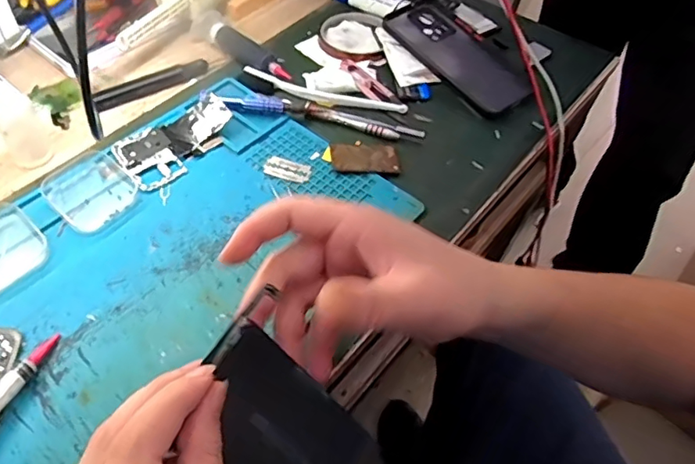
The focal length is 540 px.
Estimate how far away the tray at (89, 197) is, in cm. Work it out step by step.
Edge pixels: (60, 215), (122, 167)
Actual size ≈ 6.6 cm
Size in pixels = sqrt((122 - 60)^2 + (215 - 167)^2) = 78 px
Distance from the camera = focal length * actual size / size in pixels = 540 * 6.6 / 78 = 45.7 cm
